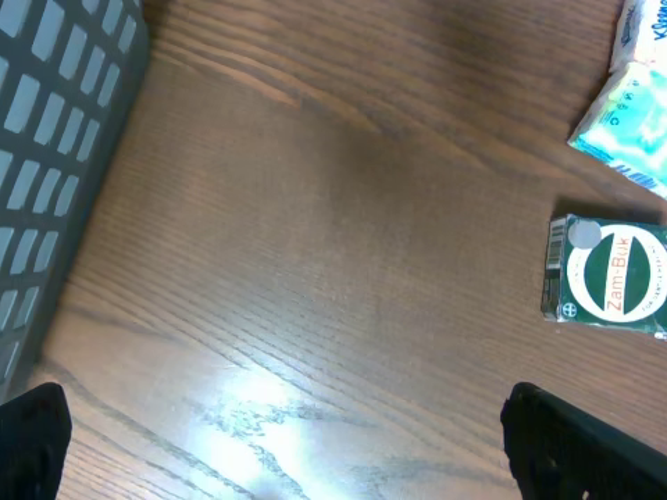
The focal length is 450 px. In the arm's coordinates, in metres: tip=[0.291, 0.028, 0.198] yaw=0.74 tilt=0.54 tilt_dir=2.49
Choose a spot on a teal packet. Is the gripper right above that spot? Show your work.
Teal packet: at (649, 129)
Spot straight below the gripper: (311, 326)
Error right in the picture: about 0.194 m
Error up in the picture: about 0.117 m
Picture right, in the arm's axes = (cos(yaw), sin(yaw)) = (cos(0.74), sin(0.74)) = (0.738, 0.674)
Picture up, in the arm's axes = (-sin(yaw), cos(yaw)) = (-0.674, 0.738)
Move = error right * picture right + error up * picture up = 0.194 * (0.738, 0.674) + 0.117 * (-0.674, 0.738) = (0.064, 0.217) m
New position = tip + move = (0.291, 0.028) + (0.064, 0.217) = (0.355, 0.245) m
Distance to move = sqrt(0.064^2 + 0.217^2) = 0.226 m
Lined up (within 0.02 m)? 0.226 >= 0.02, so no
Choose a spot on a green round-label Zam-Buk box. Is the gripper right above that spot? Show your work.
Green round-label Zam-Buk box: at (613, 257)
Spot straight below the gripper: (311, 326)
Error right in the picture: about 0.174 m
Error up in the picture: about 0.044 m
Picture right, in the arm's axes = (cos(yaw), sin(yaw)) = (cos(0.74), sin(0.74)) = (0.738, 0.674)
Picture up, in the arm's axes = (-sin(yaw), cos(yaw)) = (-0.674, 0.738)
Move = error right * picture right + error up * picture up = 0.174 * (0.738, 0.674) + 0.044 * (-0.674, 0.738) = (0.099, 0.150) m
New position = tip + move = (0.291, 0.028) + (0.099, 0.150) = (0.390, 0.178) m
Distance to move = sqrt(0.099^2 + 0.150^2) = 0.180 m
Lined up (within 0.02 m)? 0.180 >= 0.02, so no
